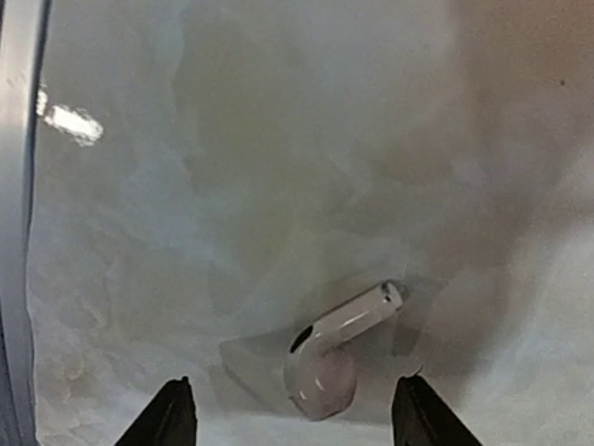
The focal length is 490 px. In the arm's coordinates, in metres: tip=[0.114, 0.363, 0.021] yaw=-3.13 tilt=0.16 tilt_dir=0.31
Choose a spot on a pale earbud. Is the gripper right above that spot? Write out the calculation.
Pale earbud: at (321, 381)
Spot straight below the gripper: (297, 380)
Error right in the picture: about 0.006 m
Error up in the picture: about 0.000 m
Picture right, in the arm's axes = (cos(yaw), sin(yaw)) = (cos(-3.13), sin(-3.13)) = (-1.000, -0.012)
Picture up, in the arm's axes = (-sin(yaw), cos(yaw)) = (0.012, -1.000)
Move = error right * picture right + error up * picture up = 0.006 * (-1.000, -0.012) + 0.000 * (0.012, -1.000) = (-0.006, 0.000) m
Target = tip + move = (0.114, 0.363) + (-0.006, 0.000) = (0.108, 0.363) m
Distance to move = sqrt((-0.006)^2 + 0.000^2) = 0.006 m
Lined up (within 0.02 m)? 0.006 < 0.02, so yes
